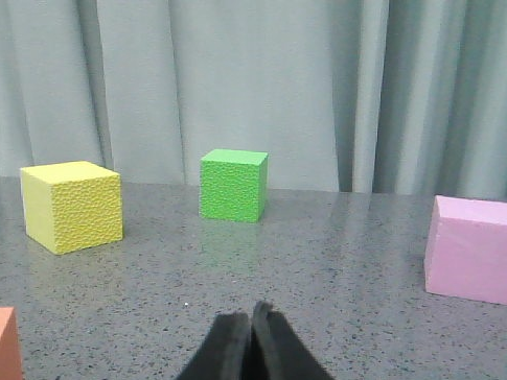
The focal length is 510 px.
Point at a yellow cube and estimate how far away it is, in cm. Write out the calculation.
Location: (72, 200)
Edge pixels: (24, 212), (120, 201)
Span in the image = √((120 - 24)² + (212 - 201)²) = 97 px
Real span ≈ 8.3 cm
Depth = focal length · real span / span in the image = 510 · 8.3 / 97 = 43.6 cm
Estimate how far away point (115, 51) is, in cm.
59.0
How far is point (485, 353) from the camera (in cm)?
30.5
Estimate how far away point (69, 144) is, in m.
0.63
